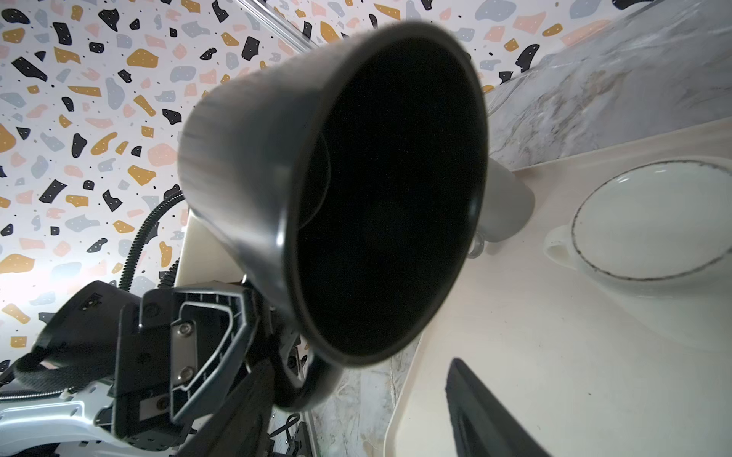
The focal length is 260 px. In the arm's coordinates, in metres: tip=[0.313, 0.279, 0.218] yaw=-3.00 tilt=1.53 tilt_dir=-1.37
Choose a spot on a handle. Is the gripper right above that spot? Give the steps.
Handle: at (313, 387)
Spot straight below the gripper: (362, 373)
Error right in the picture ≈ -0.008 m
Error up in the picture ≈ -0.007 m
Picture right, in the arm's axes = (cos(yaw), sin(yaw)) = (cos(-3.00), sin(-3.00)) = (-0.990, -0.141)
Picture up, in the arm's axes = (-sin(yaw), cos(yaw)) = (0.141, -0.990)
Move = error right × picture right + error up × picture up = -0.008 × (-0.990, -0.141) + (-0.007) × (0.141, -0.990) = (0.007, 0.008) m
New position = tip + move = (0.313, 0.279) + (0.007, 0.008) = (0.320, 0.287) m
Distance to move = √(0.007² + 0.008²) = 0.011 m
Lined up (within 0.02 m)? 0.011 < 0.02, so yes
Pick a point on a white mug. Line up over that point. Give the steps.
White mug: at (649, 237)
Spot straight below the gripper: (362, 373)
Error right in the picture ≈ 0.105 m
Error up in the picture ≈ 0.062 m
Picture right, in the arm's axes = (cos(yaw), sin(yaw)) = (cos(-3.00), sin(-3.00)) = (-0.990, -0.141)
Picture up, in the arm's axes = (-sin(yaw), cos(yaw)) = (0.141, -0.990)
Move = error right × picture right + error up × picture up = 0.105 × (-0.990, -0.141) + 0.062 × (0.141, -0.990) = (-0.095, -0.076) m
New position = tip + move = (0.313, 0.279) + (-0.095, -0.076) = (0.218, 0.203) m
Distance to move = √((-0.095)² + (-0.076)²) = 0.122 m
Lined up before moving (within 0.02 m)? 0.122 ≥ 0.02, so no
